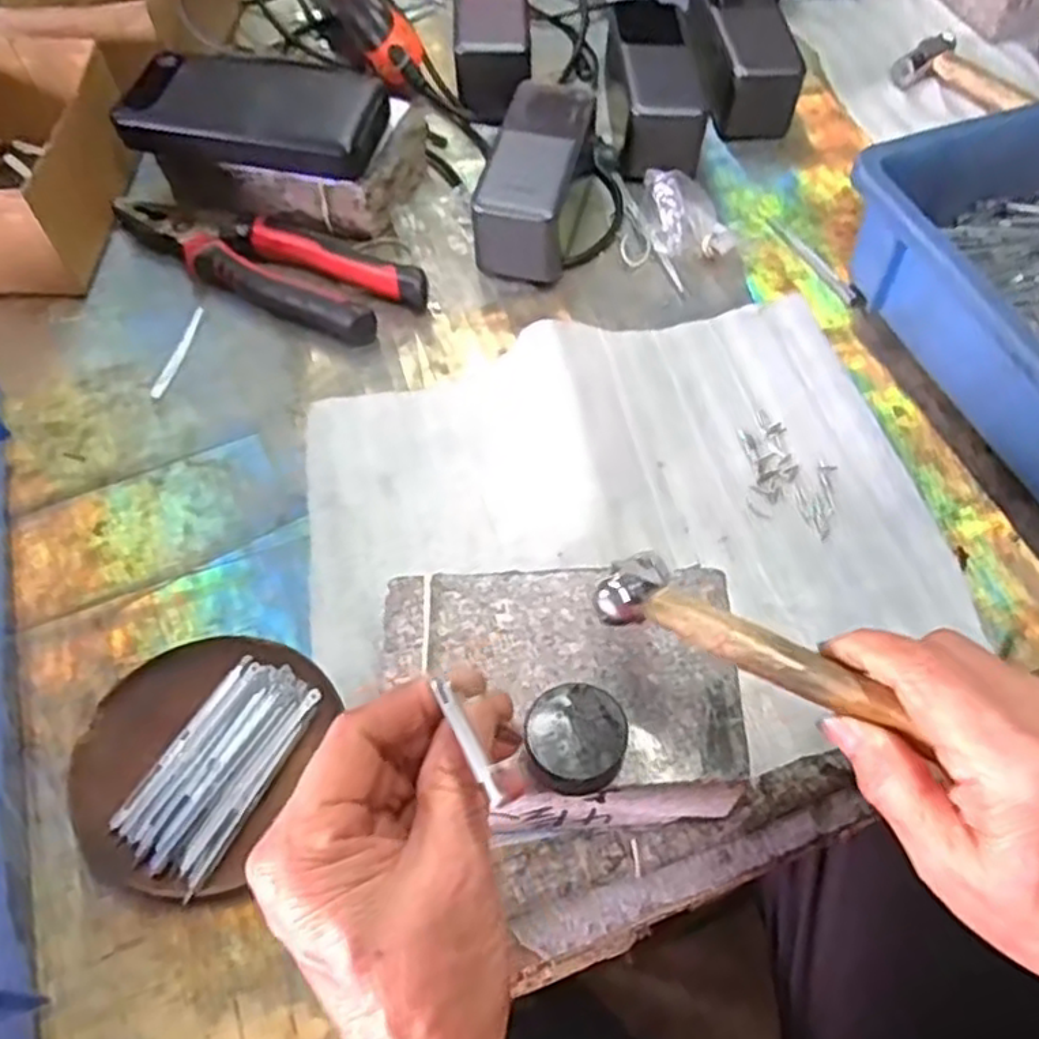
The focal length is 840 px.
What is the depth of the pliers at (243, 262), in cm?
52.5
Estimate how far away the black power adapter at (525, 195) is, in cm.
54.1
